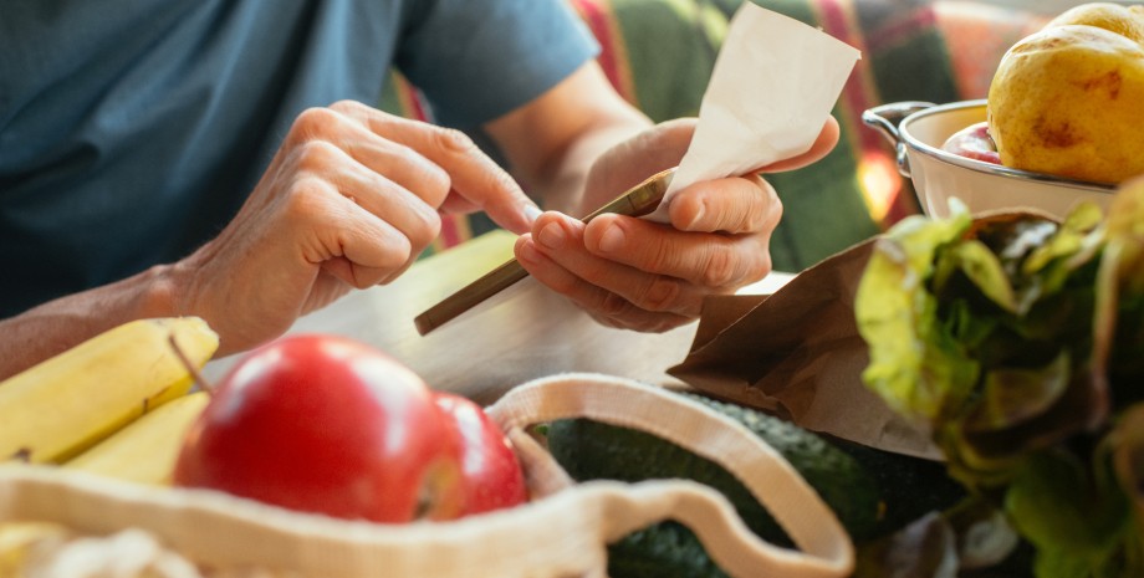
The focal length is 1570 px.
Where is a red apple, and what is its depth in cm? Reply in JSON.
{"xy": [326, 434], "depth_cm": 46.2}
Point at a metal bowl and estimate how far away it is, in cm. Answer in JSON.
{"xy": [966, 172], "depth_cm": 62.1}
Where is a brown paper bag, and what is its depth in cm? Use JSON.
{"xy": [800, 358], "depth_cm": 61.5}
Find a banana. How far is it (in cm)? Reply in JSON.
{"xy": [144, 444], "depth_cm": 54.3}
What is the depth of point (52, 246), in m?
0.986
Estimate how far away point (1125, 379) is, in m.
0.460
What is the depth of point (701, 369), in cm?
64.1
